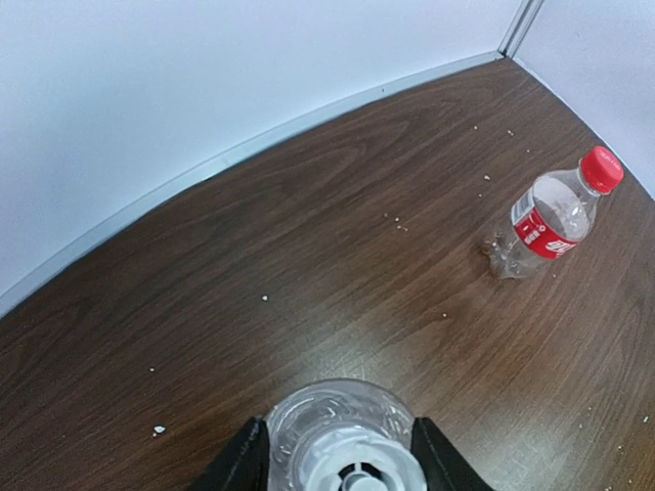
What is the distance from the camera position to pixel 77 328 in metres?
0.24

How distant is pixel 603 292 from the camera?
32.5 centimetres

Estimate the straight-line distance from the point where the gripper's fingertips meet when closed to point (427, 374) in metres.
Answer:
0.19

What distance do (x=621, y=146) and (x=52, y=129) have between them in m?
0.82

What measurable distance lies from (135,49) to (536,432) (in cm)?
45.6

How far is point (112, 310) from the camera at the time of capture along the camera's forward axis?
0.824 ft

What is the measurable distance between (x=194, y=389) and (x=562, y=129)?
60.4 centimetres

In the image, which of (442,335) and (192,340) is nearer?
(192,340)

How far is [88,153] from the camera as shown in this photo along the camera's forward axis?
0.23 meters

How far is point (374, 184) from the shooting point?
0.34 m

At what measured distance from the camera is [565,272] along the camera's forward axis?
0.33 metres

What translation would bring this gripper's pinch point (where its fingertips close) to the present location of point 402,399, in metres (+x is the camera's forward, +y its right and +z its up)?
(0.161, 0.051, -0.061)

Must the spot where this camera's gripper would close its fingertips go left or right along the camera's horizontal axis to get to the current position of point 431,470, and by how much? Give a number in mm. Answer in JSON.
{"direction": "right", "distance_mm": 21}

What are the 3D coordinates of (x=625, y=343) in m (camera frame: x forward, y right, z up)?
(0.300, 0.343, -0.103)

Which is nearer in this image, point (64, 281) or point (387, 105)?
point (64, 281)

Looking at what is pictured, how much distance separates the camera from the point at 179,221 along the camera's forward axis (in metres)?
0.29

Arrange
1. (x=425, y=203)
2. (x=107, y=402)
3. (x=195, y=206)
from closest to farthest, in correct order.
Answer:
1. (x=107, y=402)
2. (x=195, y=206)
3. (x=425, y=203)

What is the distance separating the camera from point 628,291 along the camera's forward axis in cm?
33.2

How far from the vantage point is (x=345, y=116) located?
1.247 ft

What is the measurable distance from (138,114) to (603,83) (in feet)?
2.34

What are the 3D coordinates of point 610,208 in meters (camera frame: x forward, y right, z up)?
(0.391, 0.400, 0.070)

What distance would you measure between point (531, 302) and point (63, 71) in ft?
1.46

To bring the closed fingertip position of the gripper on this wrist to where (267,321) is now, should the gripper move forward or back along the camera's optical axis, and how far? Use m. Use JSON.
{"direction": "forward", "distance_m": 0.175}

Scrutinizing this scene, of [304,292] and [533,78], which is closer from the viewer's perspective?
[304,292]

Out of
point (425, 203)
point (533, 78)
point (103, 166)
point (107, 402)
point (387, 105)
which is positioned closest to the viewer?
point (107, 402)

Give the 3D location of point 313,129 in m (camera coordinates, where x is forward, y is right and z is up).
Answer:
(0.364, -0.025, 0.140)

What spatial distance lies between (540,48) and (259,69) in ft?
1.88
